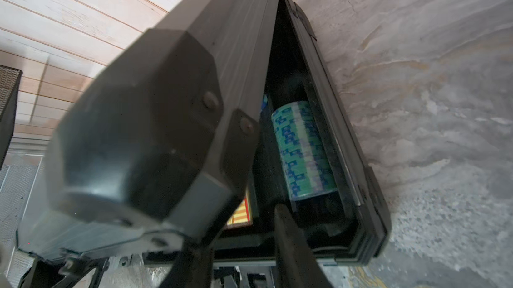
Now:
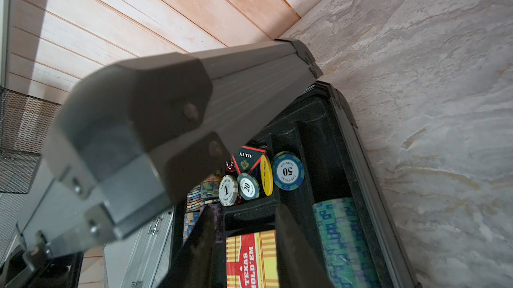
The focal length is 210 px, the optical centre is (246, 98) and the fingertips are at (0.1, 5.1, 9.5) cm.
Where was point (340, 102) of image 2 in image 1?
[297, 13]
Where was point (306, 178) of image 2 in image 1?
[268, 97]
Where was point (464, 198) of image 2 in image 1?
[414, 81]
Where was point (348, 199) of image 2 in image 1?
[304, 102]
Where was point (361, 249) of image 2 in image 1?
[314, 143]
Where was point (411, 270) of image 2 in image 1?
[363, 160]
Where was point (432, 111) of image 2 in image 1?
[387, 7]
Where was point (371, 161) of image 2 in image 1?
[330, 71]
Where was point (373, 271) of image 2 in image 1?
[325, 161]
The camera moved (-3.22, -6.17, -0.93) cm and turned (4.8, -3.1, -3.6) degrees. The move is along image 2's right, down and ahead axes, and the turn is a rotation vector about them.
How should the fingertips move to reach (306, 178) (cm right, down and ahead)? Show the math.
Same point in image 1: (268, 97)
Lens distortion: small, but non-square pixels can throw off triangulation
Depth ~ 23.0 cm
Right of the camera ~ 6.7 cm
Down from the camera ~ 8.2 cm
From the fingertips = (right, down, depth) - fingertips = (6.7, 8.2, 23.0) - (0.1, 5.1, 9.5) = (6.6, 3.1, 13.5) cm
Between the fingers? no
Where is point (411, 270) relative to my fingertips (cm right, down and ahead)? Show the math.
Same point in image 1: (363, 160)
Lens distortion: small
With the camera's turn undone = (363, 160) rotated by (-4.8, 3.1, 3.6) degrees = (377, 190)
Disparity in y = 190 - 270 = -80 px
Pixels from centre = 190 - 98 = 92 px
Depth = (focal length * move down - pixels from centre * move ahead) / disparity = (210 * (-6.17) - 92 * (-0.93)) / (-80) = (-1295.7 - (-85.56)) / (-80) = -1210.14 / (-80) = 15.1 cm
Right of the camera ~ 11.9 cm
Down from the camera ~ 11.6 cm
From the fingertips = (right, down, depth) - fingertips = (11.9, 11.6, 15.1) - (0.1, 5.1, 9.5) = (11.8, 6.5, 5.6) cm
Between the fingers? no
